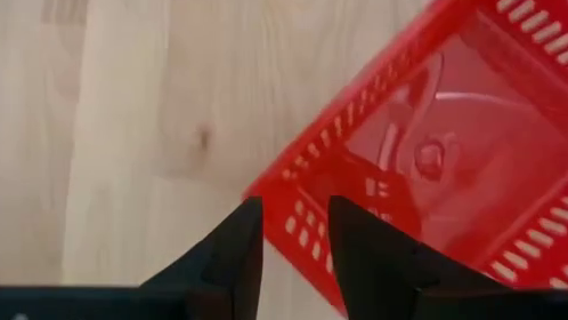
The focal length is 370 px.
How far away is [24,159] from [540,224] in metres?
0.26

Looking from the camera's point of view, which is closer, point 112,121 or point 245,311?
point 245,311

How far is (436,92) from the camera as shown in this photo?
0.17m

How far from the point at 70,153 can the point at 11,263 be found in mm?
69

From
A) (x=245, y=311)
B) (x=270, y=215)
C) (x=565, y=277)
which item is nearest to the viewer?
(x=245, y=311)

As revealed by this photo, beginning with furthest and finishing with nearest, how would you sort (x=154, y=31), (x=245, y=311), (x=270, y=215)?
(x=154, y=31) > (x=270, y=215) > (x=245, y=311)

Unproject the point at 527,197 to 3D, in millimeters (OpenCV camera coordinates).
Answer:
(110, 17, 174)

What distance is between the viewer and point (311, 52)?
0.18 meters

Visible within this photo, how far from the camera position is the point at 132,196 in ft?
0.62

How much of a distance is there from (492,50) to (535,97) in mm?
29

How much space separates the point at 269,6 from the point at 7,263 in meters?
0.20

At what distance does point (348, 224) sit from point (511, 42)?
0.14m

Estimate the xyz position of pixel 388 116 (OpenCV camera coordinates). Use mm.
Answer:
(49, -21, 177)

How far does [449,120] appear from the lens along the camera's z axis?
0.17 meters

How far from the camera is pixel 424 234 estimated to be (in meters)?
0.18

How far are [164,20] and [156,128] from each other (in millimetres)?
57

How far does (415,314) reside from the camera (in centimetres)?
6.0

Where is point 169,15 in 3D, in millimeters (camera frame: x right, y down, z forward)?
(-60, -75, 186)

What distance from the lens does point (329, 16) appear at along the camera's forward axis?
7.15 inches

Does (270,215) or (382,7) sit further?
(382,7)

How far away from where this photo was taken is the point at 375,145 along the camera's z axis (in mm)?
177

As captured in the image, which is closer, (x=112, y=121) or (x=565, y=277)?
(x=565, y=277)

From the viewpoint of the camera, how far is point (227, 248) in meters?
0.07
